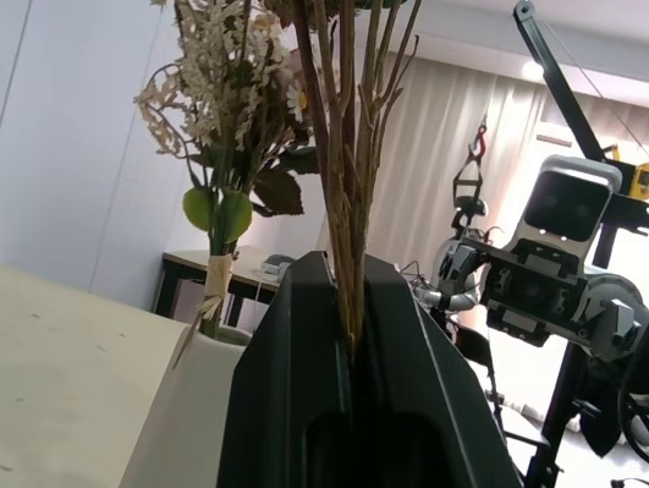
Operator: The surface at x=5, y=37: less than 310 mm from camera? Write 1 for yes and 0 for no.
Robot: 0
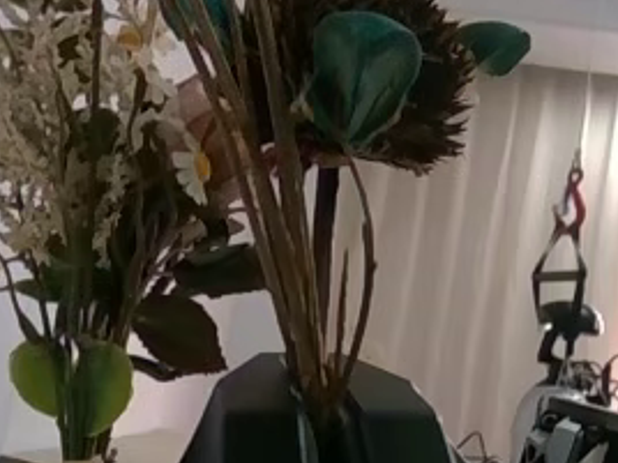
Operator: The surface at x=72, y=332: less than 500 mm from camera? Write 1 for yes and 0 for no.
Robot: 1
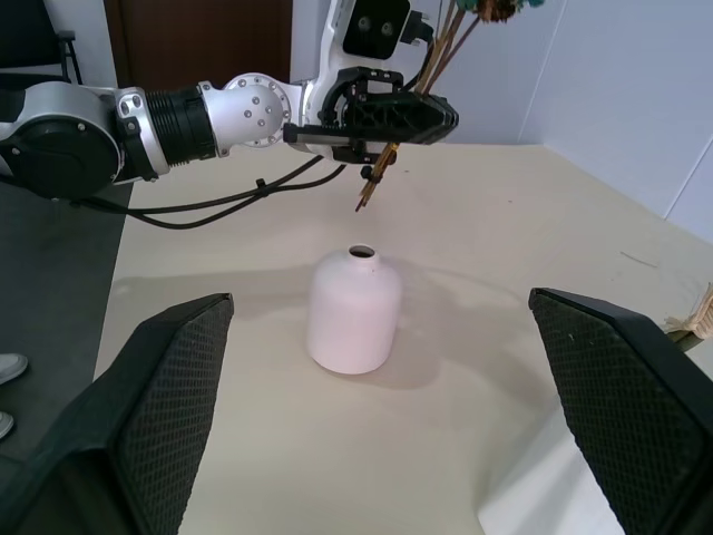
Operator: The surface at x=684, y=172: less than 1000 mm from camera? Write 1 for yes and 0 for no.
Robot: 1
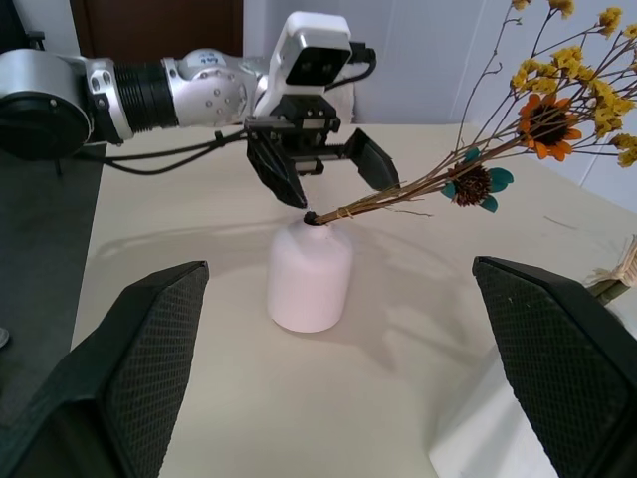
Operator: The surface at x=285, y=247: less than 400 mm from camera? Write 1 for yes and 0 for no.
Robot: 1
